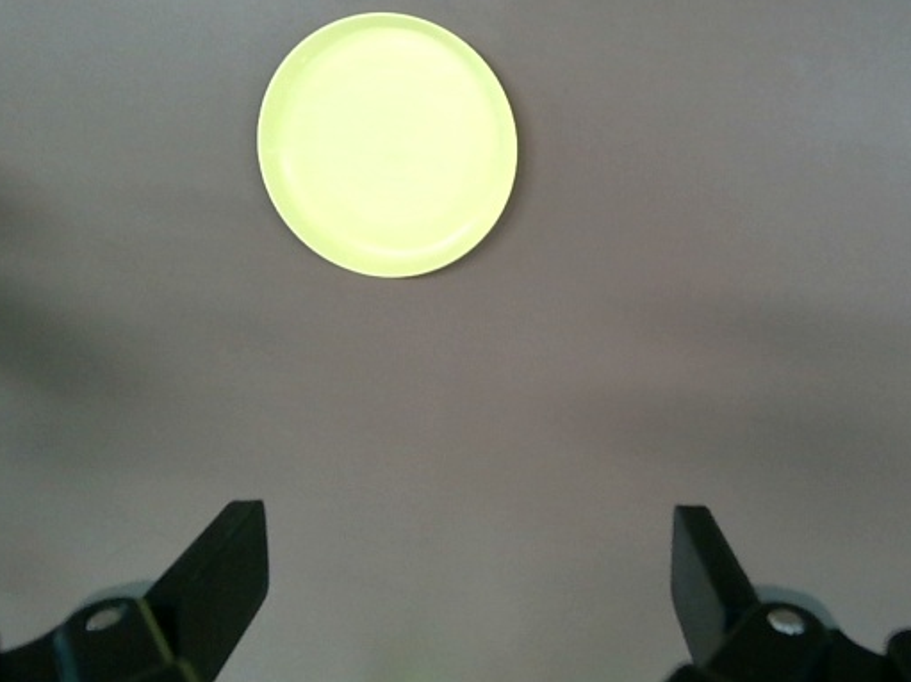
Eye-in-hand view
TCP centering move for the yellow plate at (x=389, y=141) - left by 8 cm, up by 11 cm
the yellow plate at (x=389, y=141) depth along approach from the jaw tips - 35 cm
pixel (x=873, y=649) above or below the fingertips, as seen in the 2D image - below
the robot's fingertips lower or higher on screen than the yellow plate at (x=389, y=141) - lower
